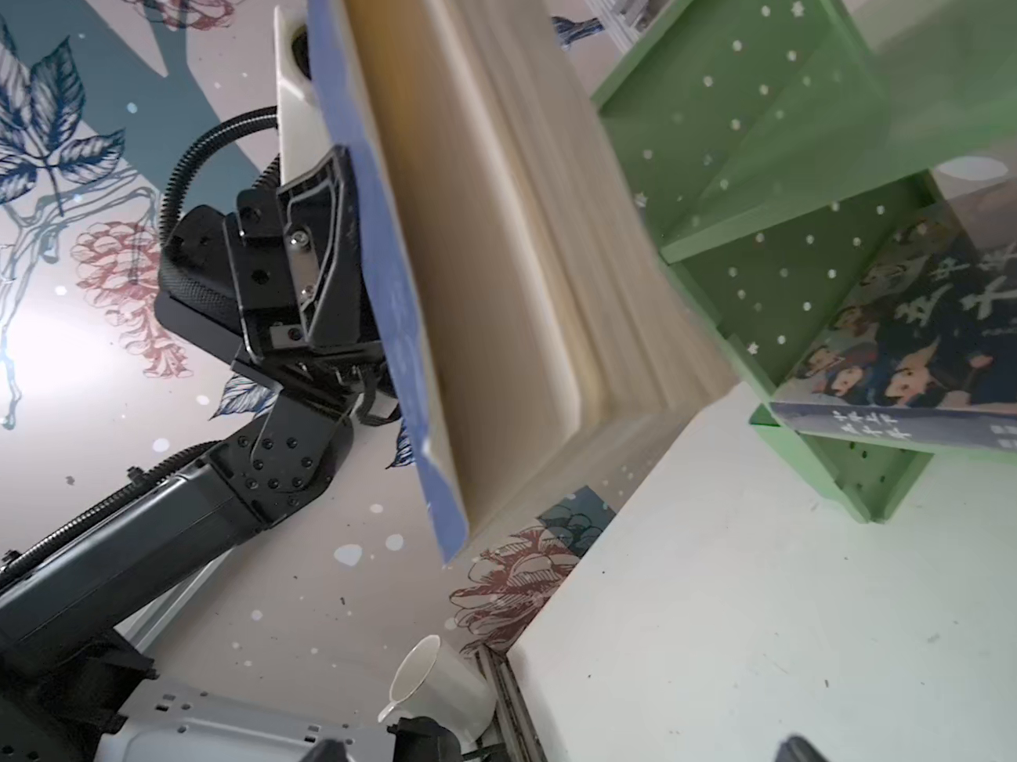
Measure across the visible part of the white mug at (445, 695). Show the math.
True size ≈ 12.9 cm
Edges: (395, 674), (494, 715)
Size in the image = √((494 − 395)² + (715 − 674)²) = 107 px
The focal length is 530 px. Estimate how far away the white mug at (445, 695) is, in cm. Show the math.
Depth = focal length × true size ÷ size in the image = 530 × 12.9 ÷ 107 = 63.9 cm
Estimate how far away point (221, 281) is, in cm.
29.2
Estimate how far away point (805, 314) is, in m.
0.375
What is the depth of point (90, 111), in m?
0.567
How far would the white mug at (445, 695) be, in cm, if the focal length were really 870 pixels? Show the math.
Depth = focal length × true size ÷ size in the image = 870 × 12.9 ÷ 107 = 104.9 cm
